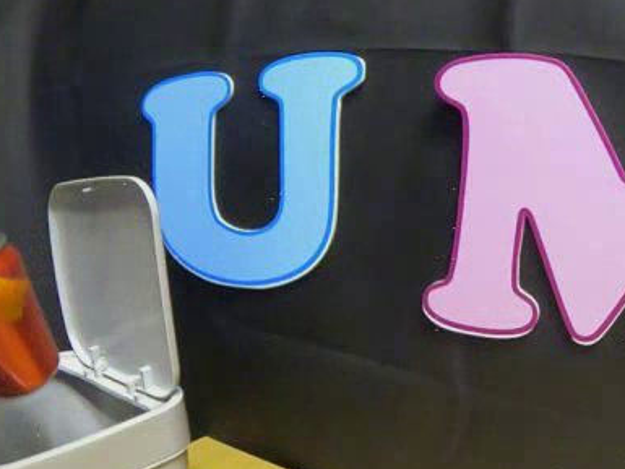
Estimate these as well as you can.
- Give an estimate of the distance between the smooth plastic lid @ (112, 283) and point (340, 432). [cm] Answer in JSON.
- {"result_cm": 35.7}
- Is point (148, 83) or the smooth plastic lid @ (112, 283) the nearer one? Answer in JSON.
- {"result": "smooth plastic lid @ (112, 283)"}
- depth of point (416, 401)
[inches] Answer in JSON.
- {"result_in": 20.9}
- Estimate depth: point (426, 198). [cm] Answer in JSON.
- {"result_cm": 49.8}
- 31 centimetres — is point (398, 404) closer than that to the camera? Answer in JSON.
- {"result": false}
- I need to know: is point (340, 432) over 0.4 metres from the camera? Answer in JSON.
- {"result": true}
